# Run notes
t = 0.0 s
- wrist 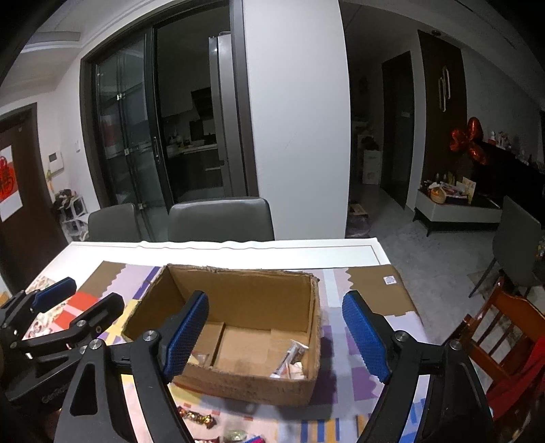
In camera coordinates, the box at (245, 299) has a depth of 12.2 in.
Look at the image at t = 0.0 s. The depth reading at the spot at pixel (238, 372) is 11.0 in.
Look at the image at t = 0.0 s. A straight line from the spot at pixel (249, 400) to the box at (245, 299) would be 6.2 in long.
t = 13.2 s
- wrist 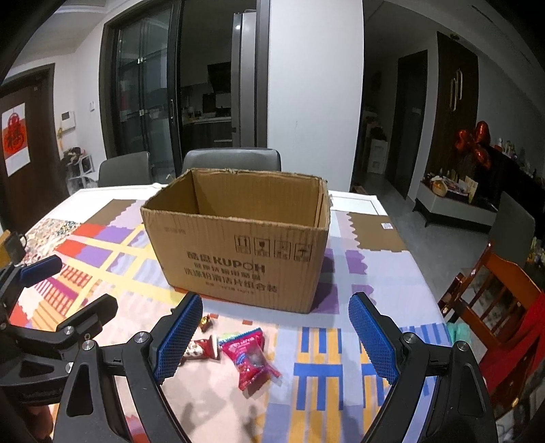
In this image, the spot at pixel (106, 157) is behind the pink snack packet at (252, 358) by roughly 47.5 in.
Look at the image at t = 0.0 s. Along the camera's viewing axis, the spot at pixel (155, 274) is 20.3 in out.
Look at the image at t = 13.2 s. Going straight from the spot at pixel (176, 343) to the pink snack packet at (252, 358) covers 6.0 in.
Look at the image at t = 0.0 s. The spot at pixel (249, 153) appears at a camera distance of 47.8 in.
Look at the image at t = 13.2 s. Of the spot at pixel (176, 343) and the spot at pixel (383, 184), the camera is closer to the spot at pixel (176, 343).
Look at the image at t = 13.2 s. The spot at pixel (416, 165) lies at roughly 81.6 in from the camera.
